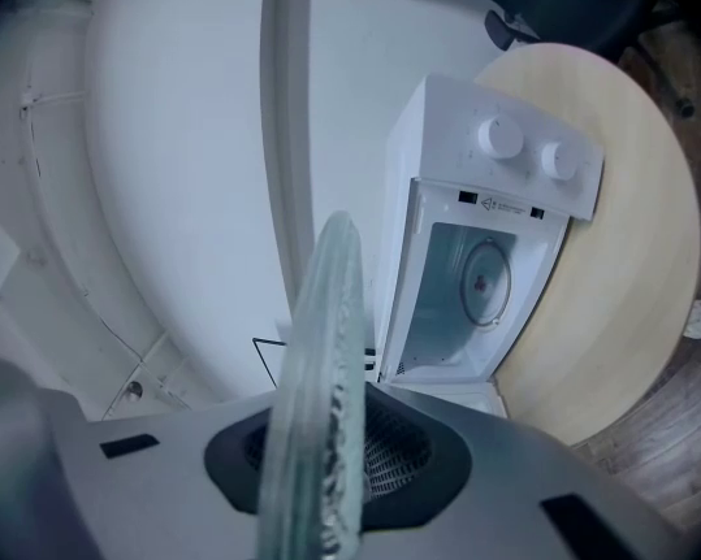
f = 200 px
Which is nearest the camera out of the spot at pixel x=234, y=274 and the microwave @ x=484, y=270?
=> the microwave @ x=484, y=270
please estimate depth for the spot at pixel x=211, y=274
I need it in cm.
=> roughly 108.0 centimetres
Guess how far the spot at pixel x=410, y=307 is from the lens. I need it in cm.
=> roughly 26.3 centimetres
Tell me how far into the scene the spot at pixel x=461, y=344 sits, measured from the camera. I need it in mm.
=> roughly 410 millimetres
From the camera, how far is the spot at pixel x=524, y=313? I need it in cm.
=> roughly 25.4 centimetres
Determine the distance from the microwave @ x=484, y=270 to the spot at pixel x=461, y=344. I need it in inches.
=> roughly 7.0 inches
